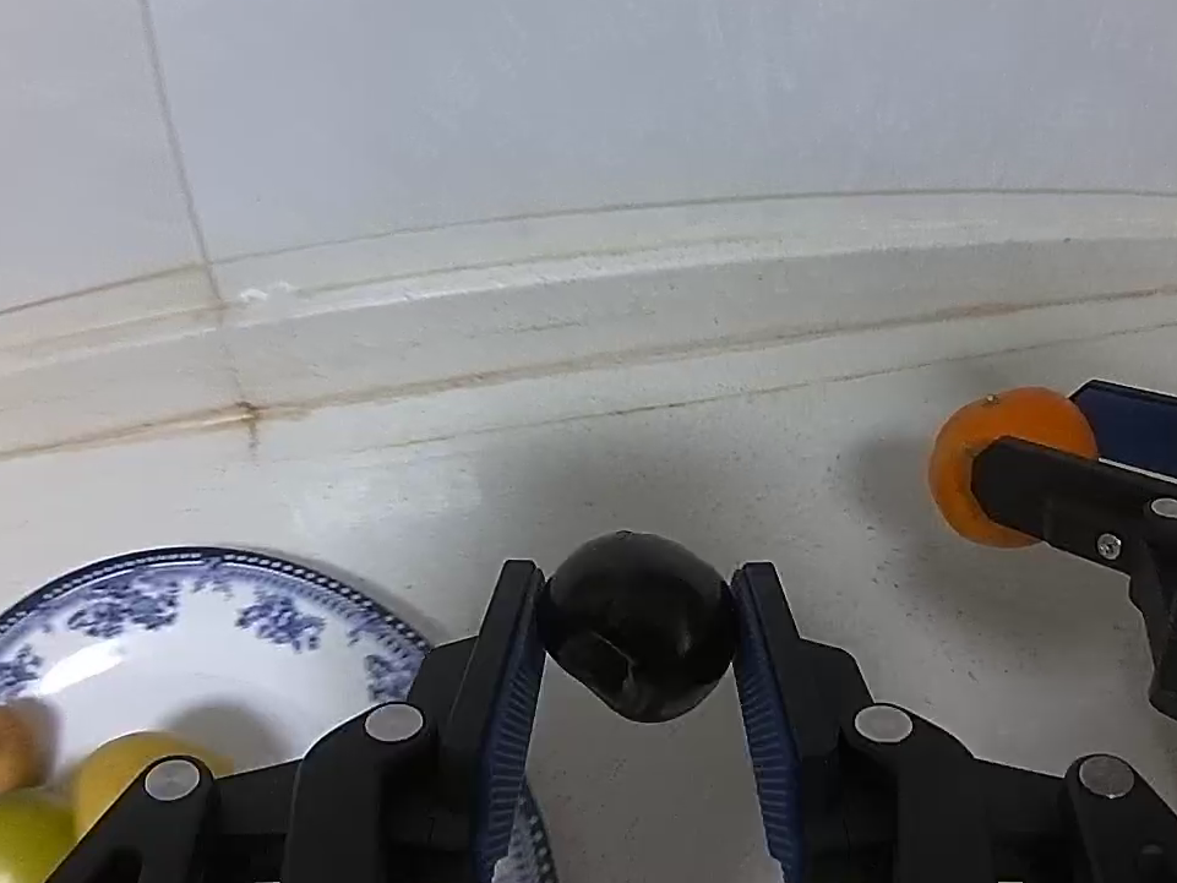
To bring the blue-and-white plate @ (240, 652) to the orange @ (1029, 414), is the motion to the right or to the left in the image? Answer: Right.
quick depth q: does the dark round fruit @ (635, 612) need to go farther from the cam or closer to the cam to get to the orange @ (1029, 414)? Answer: Farther.
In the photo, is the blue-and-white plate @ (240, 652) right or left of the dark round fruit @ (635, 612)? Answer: Left.
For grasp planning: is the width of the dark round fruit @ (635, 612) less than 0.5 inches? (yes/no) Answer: No.
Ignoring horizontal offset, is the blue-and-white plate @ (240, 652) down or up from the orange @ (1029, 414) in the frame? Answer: Down.
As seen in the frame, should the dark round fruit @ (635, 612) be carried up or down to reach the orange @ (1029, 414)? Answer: Up.
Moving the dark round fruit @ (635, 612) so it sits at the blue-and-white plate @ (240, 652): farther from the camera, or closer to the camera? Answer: Farther.
